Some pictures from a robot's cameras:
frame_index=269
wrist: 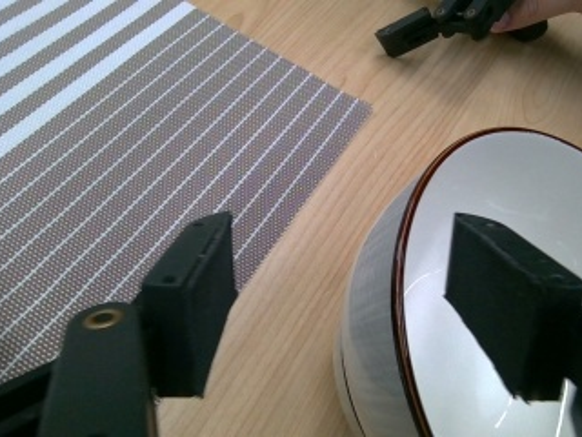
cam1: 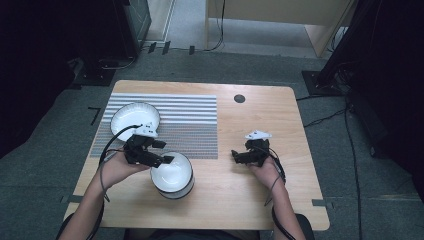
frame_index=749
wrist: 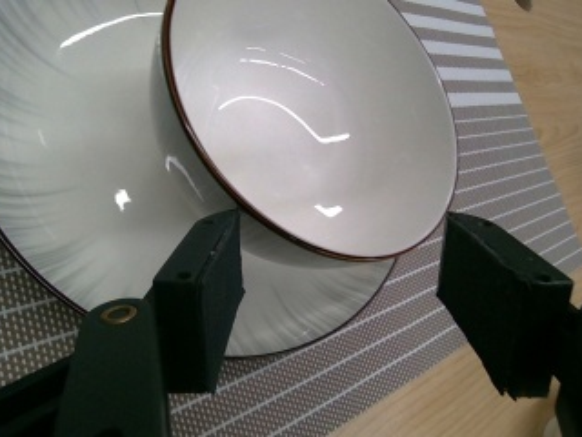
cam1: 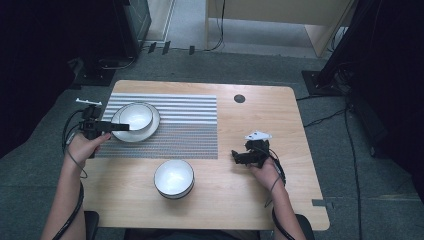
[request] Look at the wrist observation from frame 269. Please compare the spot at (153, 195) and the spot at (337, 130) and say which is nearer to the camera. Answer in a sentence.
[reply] Of the spot at (153, 195) and the spot at (337, 130), the one in front from the camera's view is the spot at (153, 195).
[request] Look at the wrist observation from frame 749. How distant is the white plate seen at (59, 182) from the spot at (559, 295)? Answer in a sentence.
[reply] The direct distance between the spot at (559, 295) and the white plate seen at (59, 182) works out to 151 millimetres.
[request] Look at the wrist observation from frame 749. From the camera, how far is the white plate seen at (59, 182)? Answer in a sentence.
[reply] The white plate seen at (59, 182) sits 141 millimetres from the camera.
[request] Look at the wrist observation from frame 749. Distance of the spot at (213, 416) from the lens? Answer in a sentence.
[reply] The depth of the spot at (213, 416) is 150 millimetres.
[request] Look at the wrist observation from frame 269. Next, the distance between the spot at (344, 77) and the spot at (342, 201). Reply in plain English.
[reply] Straight-line distance, the spot at (344, 77) to the spot at (342, 201): 101 millimetres.
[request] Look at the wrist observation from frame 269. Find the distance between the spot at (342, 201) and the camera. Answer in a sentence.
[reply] The spot at (342, 201) sits 235 millimetres from the camera.
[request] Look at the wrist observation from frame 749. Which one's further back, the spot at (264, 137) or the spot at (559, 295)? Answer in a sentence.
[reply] Ranking the spot at (264, 137) and the spot at (559, 295) by depth, the farther comes out as the spot at (264, 137).
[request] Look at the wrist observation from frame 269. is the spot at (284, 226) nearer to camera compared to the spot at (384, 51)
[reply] Yes.
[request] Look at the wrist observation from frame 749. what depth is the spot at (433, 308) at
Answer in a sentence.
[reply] As far as I can tell, the spot at (433, 308) is 223 millimetres from the camera.
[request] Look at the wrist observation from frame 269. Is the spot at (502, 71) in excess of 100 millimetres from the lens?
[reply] Yes.
